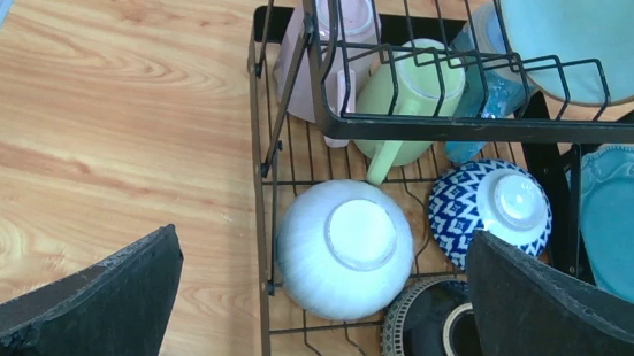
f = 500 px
### How far away does the white bowl seen at column 344, row 256 sit from the point where this was shot?
Options: 36.2 centimeters | 5.2 centimeters | 10.0 centimeters | 19.0 centimeters
36.2 centimeters

### Tell me the sideways distance I'd have to cover to line up with the dark bowl seen at column 432, row 343.
Options: 7.8 centimeters to the left | 7.8 centimeters to the right
7.8 centimeters to the right

### Estimate how far the blue patterned bowl seen at column 489, row 199 sits to the left or right of the gripper tips.
Options: 13.8 centimeters to the left | 13.8 centimeters to the right
13.8 centimeters to the right

